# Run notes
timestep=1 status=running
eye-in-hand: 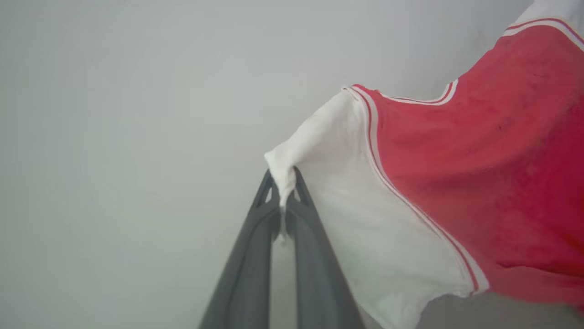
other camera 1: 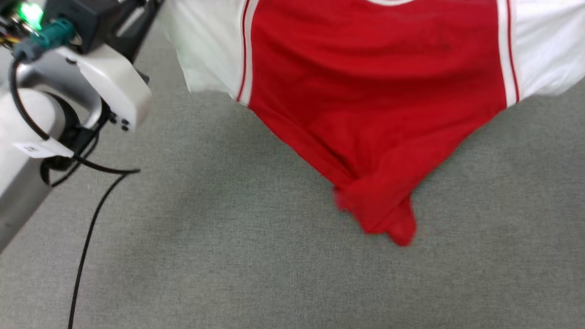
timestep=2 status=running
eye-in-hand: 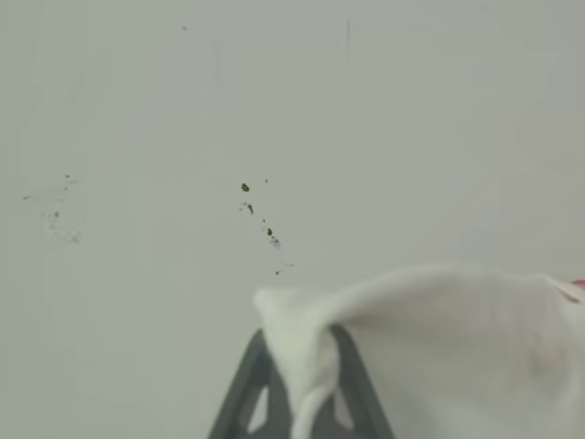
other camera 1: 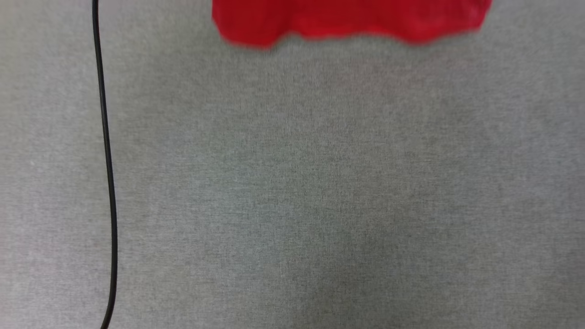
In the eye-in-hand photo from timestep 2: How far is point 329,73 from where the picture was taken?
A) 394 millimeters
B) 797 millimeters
A

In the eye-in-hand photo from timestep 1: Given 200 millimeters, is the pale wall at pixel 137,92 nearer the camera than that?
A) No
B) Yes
A

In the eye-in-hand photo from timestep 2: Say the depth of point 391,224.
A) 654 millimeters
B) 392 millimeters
B

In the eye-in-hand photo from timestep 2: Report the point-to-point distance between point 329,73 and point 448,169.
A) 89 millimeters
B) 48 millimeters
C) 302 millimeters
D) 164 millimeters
A

